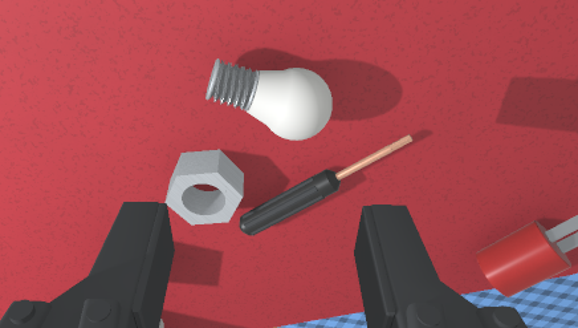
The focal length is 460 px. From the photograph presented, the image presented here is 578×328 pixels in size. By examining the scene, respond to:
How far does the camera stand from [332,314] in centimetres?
30.9

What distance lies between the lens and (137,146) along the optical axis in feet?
0.705

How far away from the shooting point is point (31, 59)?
0.184 meters

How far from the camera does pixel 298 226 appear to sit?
0.254 m

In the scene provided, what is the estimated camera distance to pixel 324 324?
319mm

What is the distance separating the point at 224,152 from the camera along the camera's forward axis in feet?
0.720
